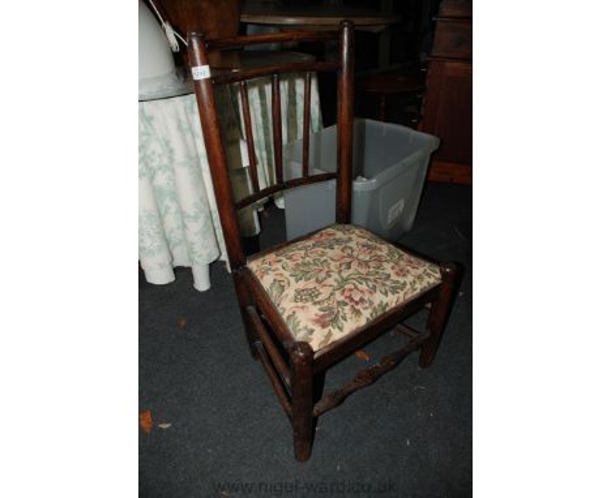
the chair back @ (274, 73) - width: 36.2 cm
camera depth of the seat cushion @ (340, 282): 99.6 cm
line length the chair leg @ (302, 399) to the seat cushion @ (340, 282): 26.8 cm
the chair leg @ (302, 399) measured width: 4.1 cm
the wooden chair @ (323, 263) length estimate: 85.8 cm
